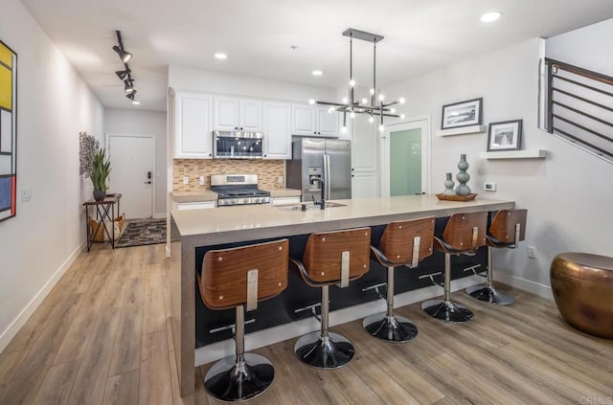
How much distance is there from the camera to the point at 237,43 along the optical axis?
3529mm

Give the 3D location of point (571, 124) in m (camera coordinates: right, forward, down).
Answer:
(2.76, 3.33, -0.81)

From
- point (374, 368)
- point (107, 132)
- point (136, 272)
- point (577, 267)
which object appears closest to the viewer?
point (374, 368)

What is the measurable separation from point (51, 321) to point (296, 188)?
3.32m

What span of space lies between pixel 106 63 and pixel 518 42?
199 inches

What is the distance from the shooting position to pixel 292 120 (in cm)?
517

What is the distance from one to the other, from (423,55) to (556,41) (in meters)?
1.36

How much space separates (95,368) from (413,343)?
2205mm

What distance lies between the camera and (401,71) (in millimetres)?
4461

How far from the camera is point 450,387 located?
191cm

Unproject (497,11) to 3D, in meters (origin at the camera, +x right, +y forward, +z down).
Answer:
(1.66, 2.78, -1.66)

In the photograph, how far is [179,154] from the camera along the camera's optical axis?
4.40m

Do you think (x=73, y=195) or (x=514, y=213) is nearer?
(x=514, y=213)

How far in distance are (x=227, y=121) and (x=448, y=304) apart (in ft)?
12.1

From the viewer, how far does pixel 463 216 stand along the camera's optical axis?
8.81 feet

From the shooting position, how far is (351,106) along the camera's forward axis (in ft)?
9.85

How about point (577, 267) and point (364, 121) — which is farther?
point (364, 121)

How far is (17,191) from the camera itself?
8.59 ft

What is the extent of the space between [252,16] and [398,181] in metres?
3.28

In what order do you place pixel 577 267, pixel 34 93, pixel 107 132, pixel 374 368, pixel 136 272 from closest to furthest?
pixel 374 368 < pixel 577 267 < pixel 34 93 < pixel 136 272 < pixel 107 132

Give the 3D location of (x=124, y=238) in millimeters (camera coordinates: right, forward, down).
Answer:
(-3280, 5785, 658)

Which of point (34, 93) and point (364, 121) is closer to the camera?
point (34, 93)

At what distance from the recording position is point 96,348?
2332mm
